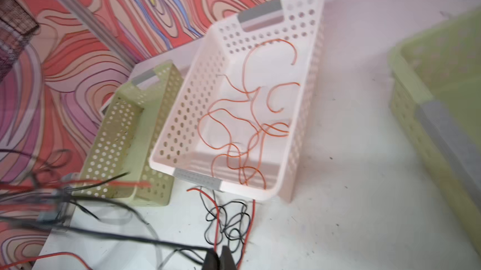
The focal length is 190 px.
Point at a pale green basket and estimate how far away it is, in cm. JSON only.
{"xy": [138, 109], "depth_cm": 54.7}
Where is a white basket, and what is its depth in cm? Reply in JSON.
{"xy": [288, 18], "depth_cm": 30.8}
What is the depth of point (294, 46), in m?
0.336
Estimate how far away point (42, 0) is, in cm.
57.0
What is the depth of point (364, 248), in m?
0.188
